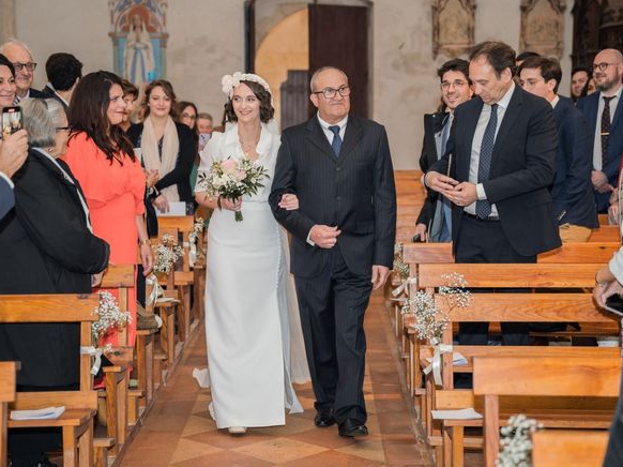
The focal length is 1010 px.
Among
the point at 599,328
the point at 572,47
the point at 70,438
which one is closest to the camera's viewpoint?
the point at 70,438

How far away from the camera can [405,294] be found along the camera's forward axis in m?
7.37

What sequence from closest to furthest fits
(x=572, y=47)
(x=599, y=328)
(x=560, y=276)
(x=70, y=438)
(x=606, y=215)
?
(x=70, y=438), (x=560, y=276), (x=599, y=328), (x=606, y=215), (x=572, y=47)

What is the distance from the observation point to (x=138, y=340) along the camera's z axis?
6097 millimetres

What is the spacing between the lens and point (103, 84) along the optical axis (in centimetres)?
550

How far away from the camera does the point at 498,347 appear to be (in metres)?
4.54

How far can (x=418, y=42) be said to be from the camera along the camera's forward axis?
15.5 meters

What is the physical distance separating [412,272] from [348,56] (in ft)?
33.4

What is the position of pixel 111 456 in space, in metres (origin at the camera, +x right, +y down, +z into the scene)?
(-1.02, 1.14, 5.15)

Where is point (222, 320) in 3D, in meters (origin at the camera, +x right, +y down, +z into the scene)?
(-0.52, 0.51, 5.87)

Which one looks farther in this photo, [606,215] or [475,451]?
[606,215]

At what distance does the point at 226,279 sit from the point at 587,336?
227cm

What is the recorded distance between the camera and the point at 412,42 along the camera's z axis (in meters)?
15.5

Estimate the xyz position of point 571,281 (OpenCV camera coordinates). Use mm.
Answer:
(1283, 235, 4991)

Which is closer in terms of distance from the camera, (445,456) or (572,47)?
(445,456)

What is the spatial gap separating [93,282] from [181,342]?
3.26m

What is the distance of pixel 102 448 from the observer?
473 cm

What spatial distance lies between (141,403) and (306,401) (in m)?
1.05

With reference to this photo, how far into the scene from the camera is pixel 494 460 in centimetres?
316

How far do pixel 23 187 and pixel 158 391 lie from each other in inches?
108

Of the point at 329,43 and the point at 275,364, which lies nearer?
the point at 275,364

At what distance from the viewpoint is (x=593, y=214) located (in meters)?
6.29

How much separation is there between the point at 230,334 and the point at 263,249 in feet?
1.75
